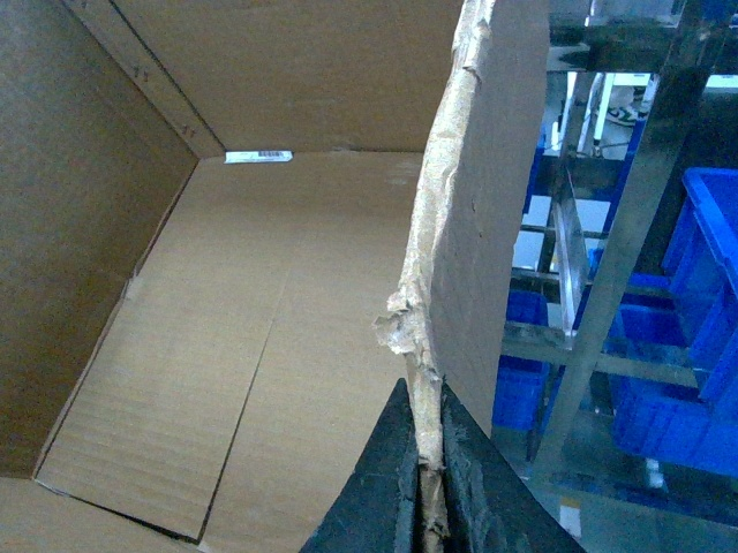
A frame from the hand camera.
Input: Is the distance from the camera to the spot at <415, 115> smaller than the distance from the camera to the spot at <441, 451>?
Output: No.
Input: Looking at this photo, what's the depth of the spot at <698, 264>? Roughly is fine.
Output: 649 mm.
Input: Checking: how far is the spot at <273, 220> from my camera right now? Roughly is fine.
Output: 373 mm.
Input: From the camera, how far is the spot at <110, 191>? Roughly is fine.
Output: 352 mm.
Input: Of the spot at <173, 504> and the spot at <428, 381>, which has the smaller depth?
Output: The spot at <428, 381>.
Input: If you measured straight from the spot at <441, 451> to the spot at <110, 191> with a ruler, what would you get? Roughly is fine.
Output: 362 mm.
